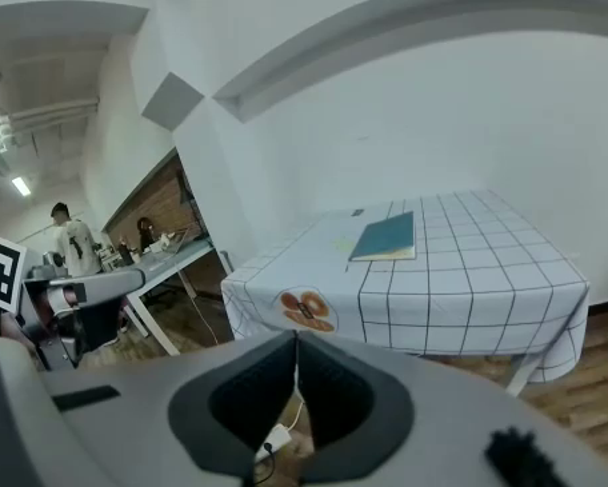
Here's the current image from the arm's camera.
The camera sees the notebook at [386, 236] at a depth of 19.4 in.
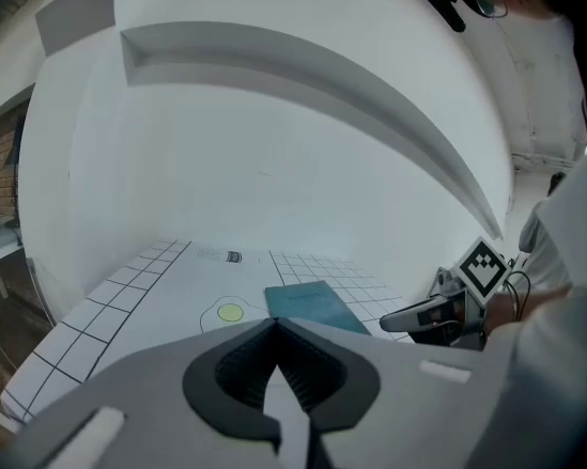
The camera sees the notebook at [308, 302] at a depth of 12.6 in.
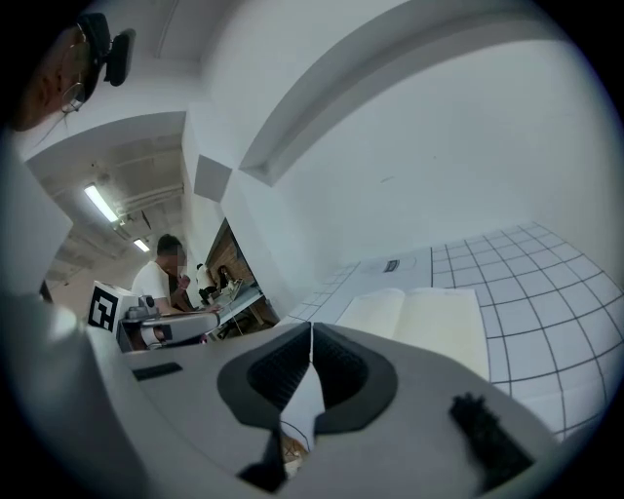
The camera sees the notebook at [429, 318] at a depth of 7.9 in.
